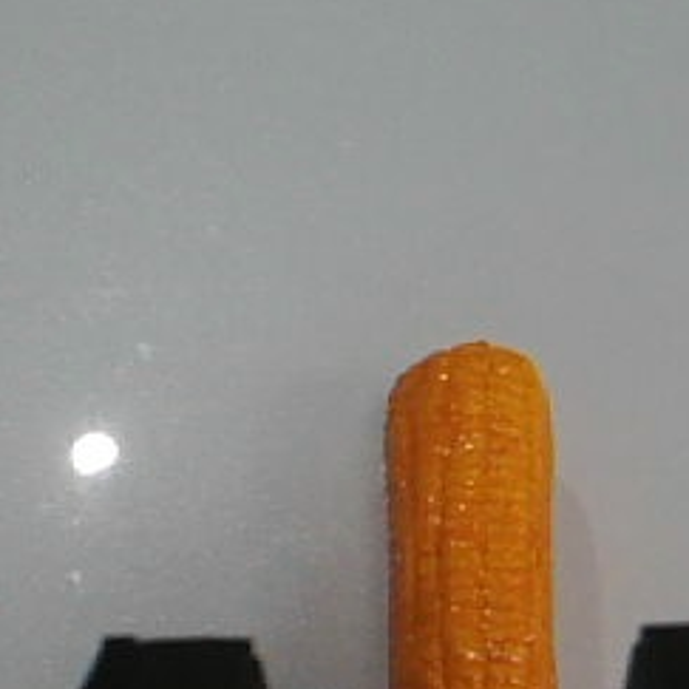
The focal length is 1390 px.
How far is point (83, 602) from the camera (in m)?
0.37
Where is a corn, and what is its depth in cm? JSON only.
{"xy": [469, 438], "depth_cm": 34.3}
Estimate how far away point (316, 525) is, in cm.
38.0
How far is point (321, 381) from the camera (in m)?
0.41
